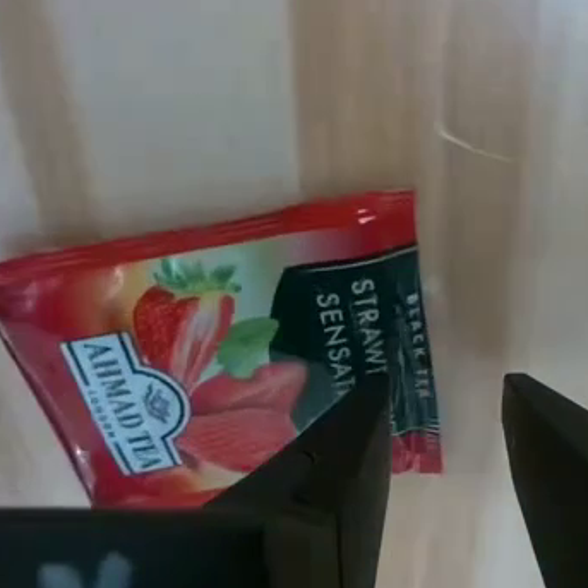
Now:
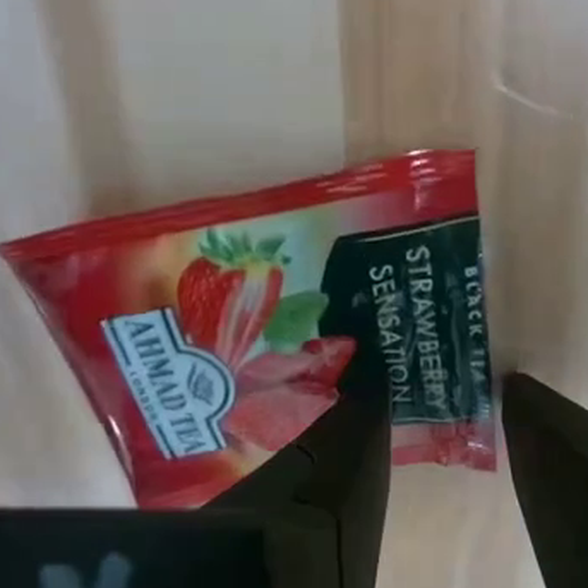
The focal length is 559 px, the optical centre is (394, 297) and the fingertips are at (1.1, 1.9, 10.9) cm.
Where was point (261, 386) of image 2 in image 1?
[215, 407]
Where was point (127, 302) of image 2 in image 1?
[85, 326]
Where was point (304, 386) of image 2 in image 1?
[256, 408]
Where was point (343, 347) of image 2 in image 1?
[294, 374]
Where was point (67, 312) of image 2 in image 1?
[27, 335]
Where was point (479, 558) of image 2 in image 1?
[433, 555]
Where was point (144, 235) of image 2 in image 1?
[101, 264]
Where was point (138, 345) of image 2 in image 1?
[96, 366]
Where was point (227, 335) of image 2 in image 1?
[181, 358]
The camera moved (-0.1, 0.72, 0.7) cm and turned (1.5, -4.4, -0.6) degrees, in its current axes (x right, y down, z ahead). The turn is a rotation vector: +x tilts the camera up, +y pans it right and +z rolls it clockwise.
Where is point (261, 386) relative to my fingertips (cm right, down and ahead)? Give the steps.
Match in image 1: (215, 407)
Lens distortion: small
With the camera's turn undone = (215, 407) rotated by (-1.5, 4.4, 0.6) degrees = (259, 418)
Disparity in y = 418 − 386 = 32 px
Pixels from centre = 418 − 297 = 121 px
Depth = (focal length × move down − pixels from centre × move ahead) ÷ disparity = (559 × 0.72 − 121 × 0.7) ÷ 32 = (402.48 − 84.7) ÷ 32 = 317.78 ÷ 32 = 9.9 cm
Right of the camera = (x − centre x) × depth ÷ focal length = (261 − 394) × 9.9 ÷ 559 = -2.4 cm
Down from the camera = (y − centre y) × depth ÷ focal length = (386 − 297) × 9.9 ÷ 559 = 1.6 cm
Offset = (right, down, depth) − fingertips = (-2.4, 1.6, 9.9) − (1.1, 1.9, 10.9) = (-3.5, -0.3, -1.0) cm
If I closed now, would that point be between the fingertips? maybe
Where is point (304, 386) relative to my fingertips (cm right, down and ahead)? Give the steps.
Match in image 1: (256, 408)
Lens distortion: small
With the camera's turn undone = (256, 408) rotated by (-1.5, 4.4, 0.6) degrees = (299, 420)
Disparity in y = 420 − 386 = 34 px
Pixels from centre = 420 − 297 = 123 px
Depth = (focal length × move down − pixels from centre × move ahead) ÷ disparity = (559 × 0.72 − 123 × 0.7) ÷ 34 = (402.48 − 86.1) ÷ 34 = 316.38 ÷ 34 = 9.3 cm
Right of the camera = (x − centre x) × depth ÷ focal length = (304 − 394) × 9.3 ÷ 559 = -1.5 cm
Down from the camera = (y − centre y) × depth ÷ focal length = (386 − 297) × 9.3 ÷ 559 = 1.5 cm
Offset = (right, down, depth) − fingertips = (-1.5, 1.5, 9.3) − (1.1, 1.9, 10.9) = (-2.6, -0.4, -1.6) cm
If I closed now, would that point be between the fingertips? maybe
